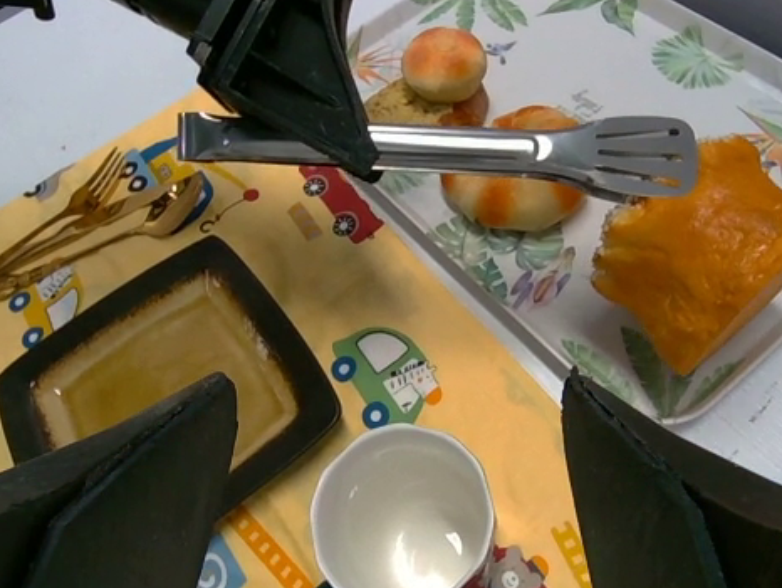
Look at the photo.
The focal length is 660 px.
Question: How wide do my fingers need to spread to hold the small bun at x=443, y=64?
Answer: around 2.6 inches

Question: How far is the small bun at x=443, y=64 from the black rectangular plate at x=212, y=256?
Answer: around 8.9 inches

